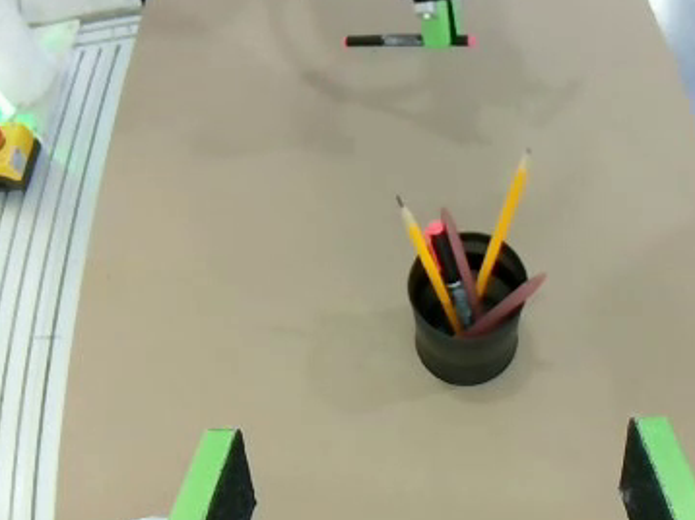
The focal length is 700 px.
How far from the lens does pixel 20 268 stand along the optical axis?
82.1 centimetres

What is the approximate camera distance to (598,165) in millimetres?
618

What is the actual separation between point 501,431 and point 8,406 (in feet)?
1.808

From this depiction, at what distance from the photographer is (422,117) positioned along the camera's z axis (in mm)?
673

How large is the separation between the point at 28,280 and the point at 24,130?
21.1 cm

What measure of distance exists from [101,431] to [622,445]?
1.383 feet

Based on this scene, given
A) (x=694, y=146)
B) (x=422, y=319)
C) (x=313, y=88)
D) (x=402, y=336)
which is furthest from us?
(x=313, y=88)

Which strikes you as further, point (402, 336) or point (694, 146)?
point (694, 146)

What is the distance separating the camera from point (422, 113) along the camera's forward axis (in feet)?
2.220

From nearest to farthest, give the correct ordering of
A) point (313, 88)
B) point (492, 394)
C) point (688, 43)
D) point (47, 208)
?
point (492, 394) → point (313, 88) → point (47, 208) → point (688, 43)

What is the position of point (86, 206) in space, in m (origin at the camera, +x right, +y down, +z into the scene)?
(-0.329, -0.065, 0.845)

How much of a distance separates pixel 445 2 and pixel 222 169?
27.0 cm

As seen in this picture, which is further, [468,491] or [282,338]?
[282,338]

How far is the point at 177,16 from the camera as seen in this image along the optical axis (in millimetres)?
801

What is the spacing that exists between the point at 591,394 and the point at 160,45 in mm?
599

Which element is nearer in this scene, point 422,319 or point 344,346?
point 422,319

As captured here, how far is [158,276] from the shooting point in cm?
62.8

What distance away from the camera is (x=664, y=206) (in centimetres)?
58.9

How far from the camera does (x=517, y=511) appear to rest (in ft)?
1.596

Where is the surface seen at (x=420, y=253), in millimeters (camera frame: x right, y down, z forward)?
(50, -5, 481)

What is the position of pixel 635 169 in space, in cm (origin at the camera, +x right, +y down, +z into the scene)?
(26.5, -8.4, 61.1)

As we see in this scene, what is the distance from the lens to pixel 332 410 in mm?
546

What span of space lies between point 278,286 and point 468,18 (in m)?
0.367
